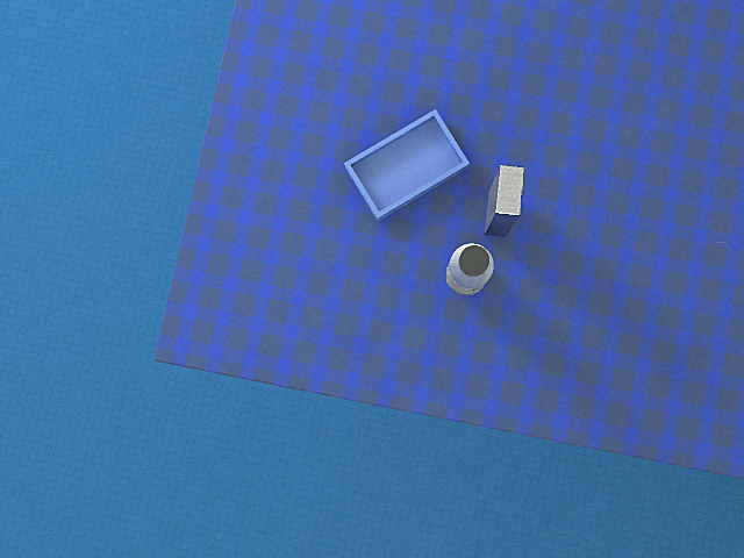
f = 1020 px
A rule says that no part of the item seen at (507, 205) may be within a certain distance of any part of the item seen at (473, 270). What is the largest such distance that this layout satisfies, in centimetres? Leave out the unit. 3
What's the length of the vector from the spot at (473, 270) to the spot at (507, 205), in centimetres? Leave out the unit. 7
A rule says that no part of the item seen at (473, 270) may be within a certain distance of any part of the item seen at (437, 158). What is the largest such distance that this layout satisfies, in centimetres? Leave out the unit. 8
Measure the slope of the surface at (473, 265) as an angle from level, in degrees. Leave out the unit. 0
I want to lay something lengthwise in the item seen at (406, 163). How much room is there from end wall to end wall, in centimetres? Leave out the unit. 11
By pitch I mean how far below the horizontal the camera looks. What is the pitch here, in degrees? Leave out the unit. 83
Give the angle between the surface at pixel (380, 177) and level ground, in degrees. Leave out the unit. 0
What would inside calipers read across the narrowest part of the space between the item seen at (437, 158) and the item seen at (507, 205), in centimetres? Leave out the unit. 4
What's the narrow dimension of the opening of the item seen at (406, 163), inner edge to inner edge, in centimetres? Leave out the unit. 6
